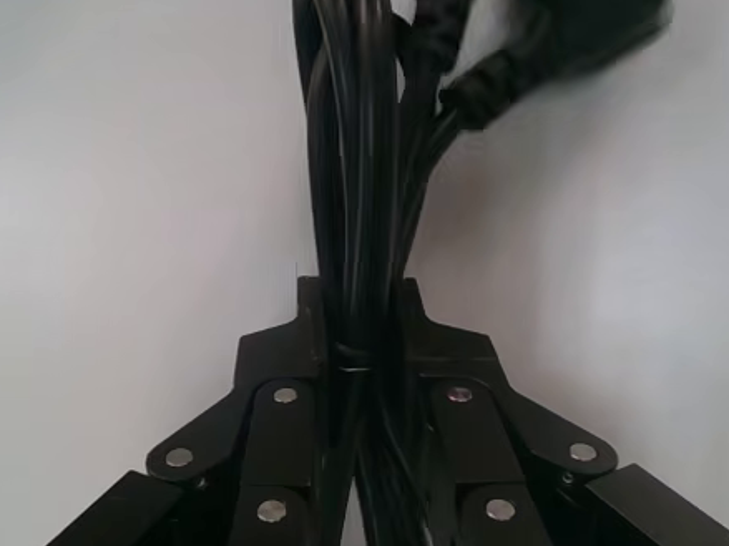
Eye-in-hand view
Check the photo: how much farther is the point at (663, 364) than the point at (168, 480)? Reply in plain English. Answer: Seen from the camera, the point at (663, 364) lies further off than the point at (168, 480) by about 8.2 cm.
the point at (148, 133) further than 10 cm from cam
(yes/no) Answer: Yes.
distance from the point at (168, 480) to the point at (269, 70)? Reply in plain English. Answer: distance from the point at (168, 480) to the point at (269, 70) is roughly 12.7 cm
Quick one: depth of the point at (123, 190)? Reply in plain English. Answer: The point at (123, 190) is at a depth of 20.0 cm.
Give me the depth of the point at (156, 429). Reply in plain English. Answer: The image puts the point at (156, 429) at a depth of 19.9 cm.
